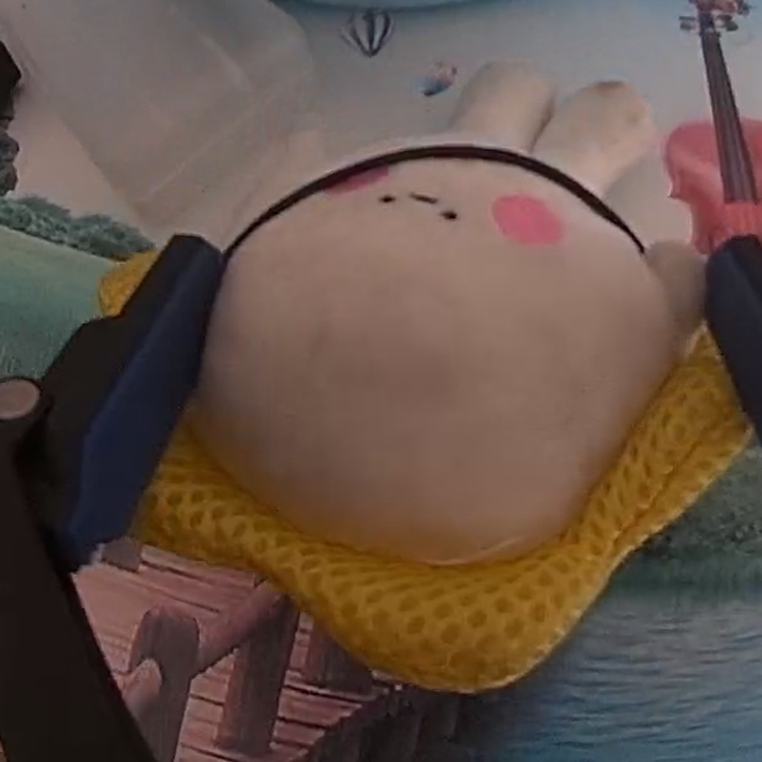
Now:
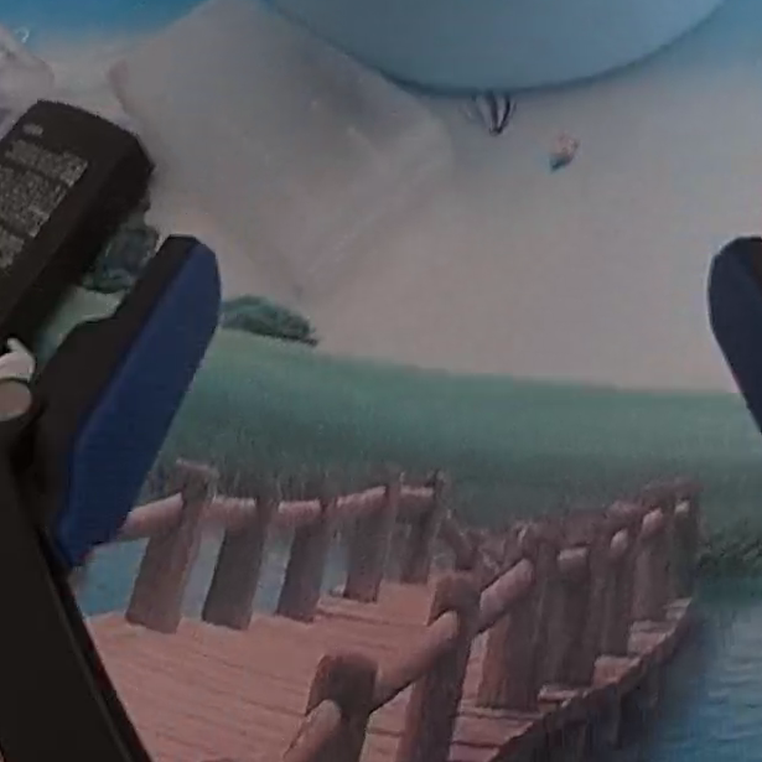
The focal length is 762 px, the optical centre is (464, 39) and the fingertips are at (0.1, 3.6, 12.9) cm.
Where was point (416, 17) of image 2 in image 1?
out of view
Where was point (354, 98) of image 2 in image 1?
[218, 7]
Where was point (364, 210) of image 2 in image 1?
[217, 127]
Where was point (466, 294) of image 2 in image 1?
[318, 224]
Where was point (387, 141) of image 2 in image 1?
[246, 55]
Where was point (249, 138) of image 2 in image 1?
[105, 45]
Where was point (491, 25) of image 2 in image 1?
out of view
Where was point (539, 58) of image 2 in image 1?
out of view
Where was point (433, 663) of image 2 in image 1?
[258, 629]
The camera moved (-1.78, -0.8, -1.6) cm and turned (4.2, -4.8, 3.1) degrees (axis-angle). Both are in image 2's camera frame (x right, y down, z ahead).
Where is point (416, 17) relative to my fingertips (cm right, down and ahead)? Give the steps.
Same point in image 1: out of view, so can't triangulate
Depth by eye: about 20.6 cm
Right of the camera = (x - centre x) * depth / focal length = (416 - 464) * 20.6 / 762 = -1.3 cm
Down from the camera = (y - centre y) * depth / focal length = (17 - 39) * 20.6 / 762 = -0.6 cm
Offset = (right, down, depth) - fingertips = (-1.3, -0.6, 20.6) - (0.1, 3.6, 12.9) = (-1.4, -4.2, 7.7) cm
Between the fingers? no
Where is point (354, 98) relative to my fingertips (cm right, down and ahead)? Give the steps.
Same point in image 1: (218, 7)
Lens distortion: too large to triangulate
Depth by eye: about 21.2 cm
Right of the camera = (x - centre x) * depth / focal length = (354 - 464) * 21.2 / 762 = -3.1 cm
Down from the camera = (y - centre y) * depth / focal length = (98 - 39) * 21.2 / 762 = 1.6 cm
Offset = (right, down, depth) - fingertips = (-3.1, 1.6, 21.2) - (0.1, 3.6, 12.9) = (-3.2, -2.0, 8.3) cm
Between the fingers? no
